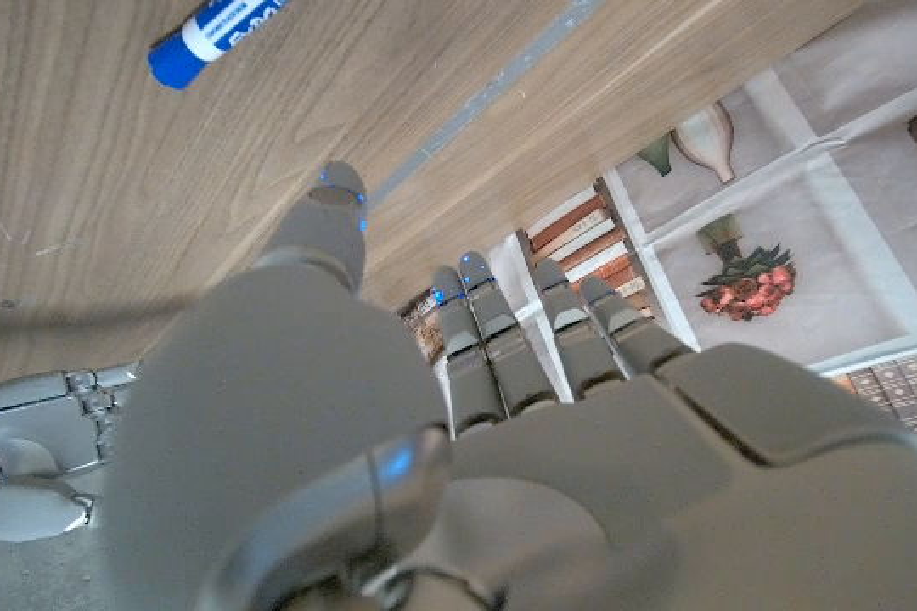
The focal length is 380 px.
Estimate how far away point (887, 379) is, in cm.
36.7
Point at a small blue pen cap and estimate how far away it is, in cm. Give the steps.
Location: (175, 61)
Edge pixels: (156, 78), (189, 49)
Apparent size = √((189 − 156)² + (78 − 49)²) = 44 px
True size ≈ 2.4 cm
Depth = focal length × true size ÷ apparent size = 380 × 2.4 ÷ 44 = 20.7 cm
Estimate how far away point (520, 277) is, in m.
0.595
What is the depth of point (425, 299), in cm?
71.3
